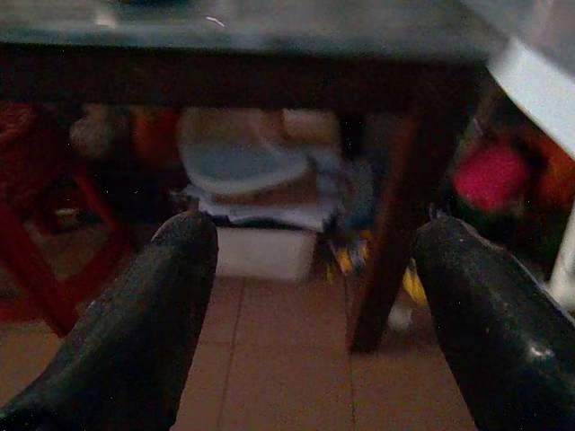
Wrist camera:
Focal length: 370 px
From the camera, how far is the point at column 138, row 77? Estimated at 40.2 cm.
quick q: the point at column 452, row 102 under 70 cm from the cam? Yes or no? yes
Which has the lower depth value, the point at column 517, row 385 or the point at column 386, row 183? That's the point at column 517, row 385.
